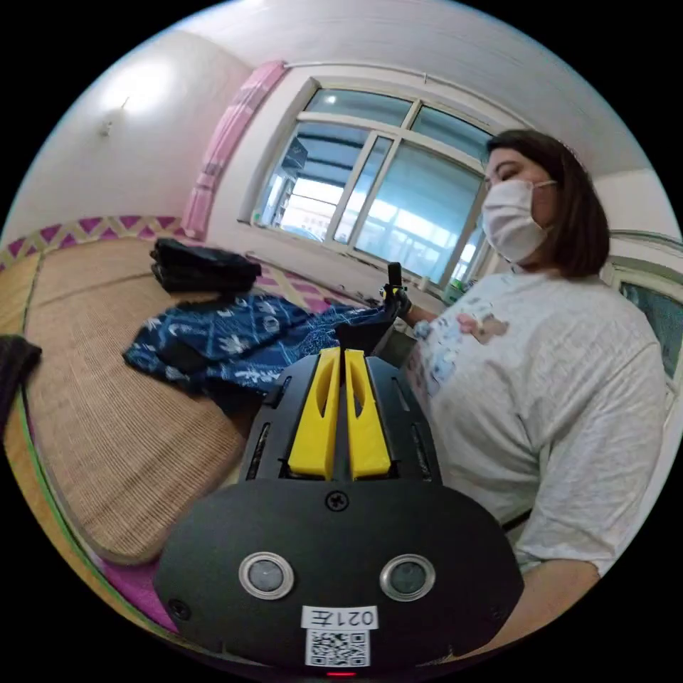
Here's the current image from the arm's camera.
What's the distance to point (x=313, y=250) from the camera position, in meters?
1.41
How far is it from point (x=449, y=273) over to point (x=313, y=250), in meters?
1.06
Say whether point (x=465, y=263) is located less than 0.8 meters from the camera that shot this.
no
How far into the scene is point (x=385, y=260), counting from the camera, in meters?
1.44
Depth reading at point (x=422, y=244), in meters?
1.36
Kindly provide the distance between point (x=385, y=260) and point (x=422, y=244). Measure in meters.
0.32
